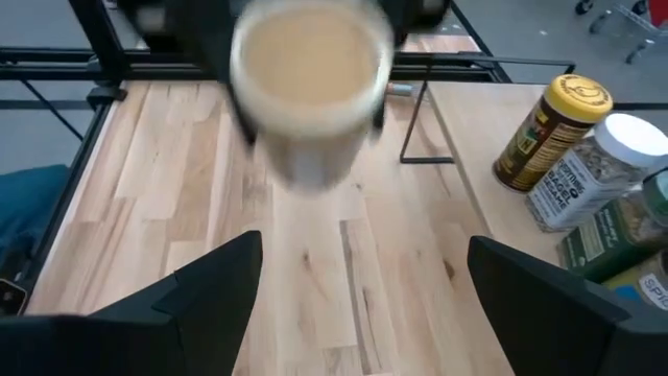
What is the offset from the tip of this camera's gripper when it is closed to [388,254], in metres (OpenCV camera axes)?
(0.061, 0.066, 0.343)

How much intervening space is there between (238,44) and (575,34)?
10.835 feet

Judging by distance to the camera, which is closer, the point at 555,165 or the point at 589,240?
the point at 589,240

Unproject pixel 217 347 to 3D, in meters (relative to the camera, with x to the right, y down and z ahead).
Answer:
(-0.027, 0.035, 0.076)

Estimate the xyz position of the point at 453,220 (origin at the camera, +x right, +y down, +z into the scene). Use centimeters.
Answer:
(17.3, 4.3, 49.5)

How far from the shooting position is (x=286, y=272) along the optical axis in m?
0.424

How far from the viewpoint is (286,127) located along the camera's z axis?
120mm

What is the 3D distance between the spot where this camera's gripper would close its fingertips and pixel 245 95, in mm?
69

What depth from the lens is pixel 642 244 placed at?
8.69 inches

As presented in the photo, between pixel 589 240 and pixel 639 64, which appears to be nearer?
pixel 589 240

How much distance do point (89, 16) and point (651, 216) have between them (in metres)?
0.726

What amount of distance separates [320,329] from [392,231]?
0.544ft

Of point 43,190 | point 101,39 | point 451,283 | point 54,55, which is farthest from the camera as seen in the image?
point 54,55

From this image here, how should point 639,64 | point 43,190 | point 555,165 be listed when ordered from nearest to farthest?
point 555,165 < point 43,190 < point 639,64

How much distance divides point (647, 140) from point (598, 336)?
0.263m

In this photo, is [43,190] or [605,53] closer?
[43,190]

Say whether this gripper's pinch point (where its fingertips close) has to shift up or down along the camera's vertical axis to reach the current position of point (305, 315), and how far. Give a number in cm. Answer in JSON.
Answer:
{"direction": "down", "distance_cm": 12.7}

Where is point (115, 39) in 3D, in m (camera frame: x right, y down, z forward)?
(-0.374, -0.258, 0.571)

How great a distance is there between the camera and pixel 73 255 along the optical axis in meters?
0.412

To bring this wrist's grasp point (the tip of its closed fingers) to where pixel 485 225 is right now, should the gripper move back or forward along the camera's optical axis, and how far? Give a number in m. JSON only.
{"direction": "forward", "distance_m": 0.210}

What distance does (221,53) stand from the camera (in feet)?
0.536

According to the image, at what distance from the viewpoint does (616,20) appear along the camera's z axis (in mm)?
2783

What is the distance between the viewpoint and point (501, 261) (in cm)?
8.9

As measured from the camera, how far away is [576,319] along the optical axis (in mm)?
65

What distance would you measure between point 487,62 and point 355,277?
581mm

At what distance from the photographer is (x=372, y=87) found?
12.1cm

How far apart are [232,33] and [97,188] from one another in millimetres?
429
